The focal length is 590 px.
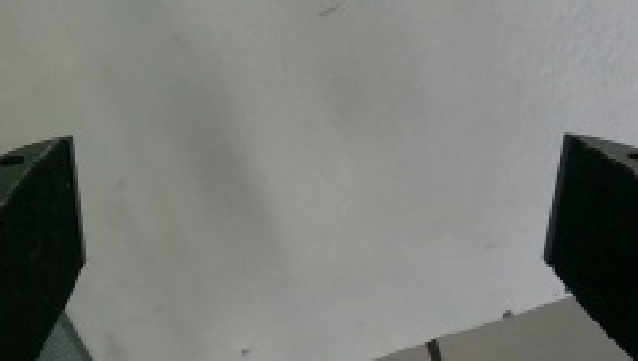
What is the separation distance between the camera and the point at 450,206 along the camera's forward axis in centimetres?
16.4

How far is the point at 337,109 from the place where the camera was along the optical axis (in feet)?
0.494

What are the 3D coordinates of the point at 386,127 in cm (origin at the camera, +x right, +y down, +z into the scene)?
(1.7, -1.4, 15.4)

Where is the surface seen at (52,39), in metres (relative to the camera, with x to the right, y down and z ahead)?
(-0.065, -0.034, 0.134)

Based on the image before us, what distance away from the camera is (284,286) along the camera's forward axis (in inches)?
6.57

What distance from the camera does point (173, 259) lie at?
0.526 ft

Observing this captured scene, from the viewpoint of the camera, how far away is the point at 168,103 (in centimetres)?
14.4

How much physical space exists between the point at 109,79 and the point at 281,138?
46mm

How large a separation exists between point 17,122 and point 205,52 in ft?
0.170

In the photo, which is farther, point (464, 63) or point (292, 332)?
point (292, 332)

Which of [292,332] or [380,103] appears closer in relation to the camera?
[380,103]

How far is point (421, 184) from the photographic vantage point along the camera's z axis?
161 mm

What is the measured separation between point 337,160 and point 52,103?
0.075 metres

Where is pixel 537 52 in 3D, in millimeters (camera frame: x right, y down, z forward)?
(54, -33, 153)

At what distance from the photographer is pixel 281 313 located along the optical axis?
0.170m

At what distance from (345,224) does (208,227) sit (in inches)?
1.47

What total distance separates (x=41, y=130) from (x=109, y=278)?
0.150ft

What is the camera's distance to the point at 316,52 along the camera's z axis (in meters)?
0.145

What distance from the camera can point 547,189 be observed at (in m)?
0.167
